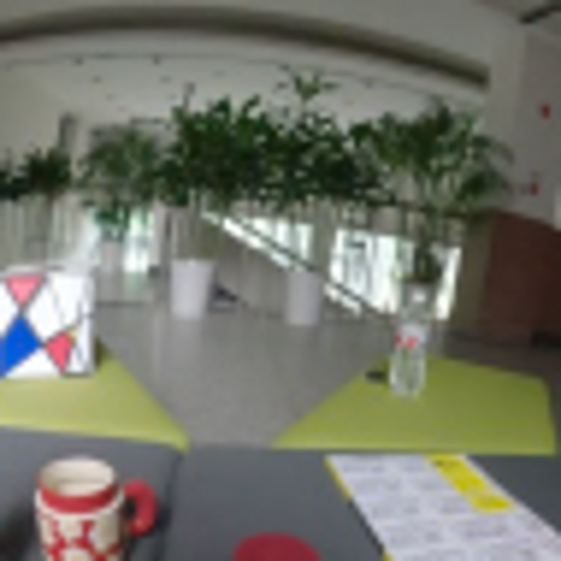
Query: Say whether the red mug near column 85, row 510 is located less than 0.8 feet from the camera that shot this.
Result: no
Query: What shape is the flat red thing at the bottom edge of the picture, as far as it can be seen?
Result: Round, partly cut off
Query: Where along the depth axis is the point at column 528, row 345, counting from the camera?
Result: 15 feet
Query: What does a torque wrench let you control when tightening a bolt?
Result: How much turning force is applied
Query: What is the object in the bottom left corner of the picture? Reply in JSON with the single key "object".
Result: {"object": "mug"}
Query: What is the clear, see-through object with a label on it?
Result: It is a plastic bottle.
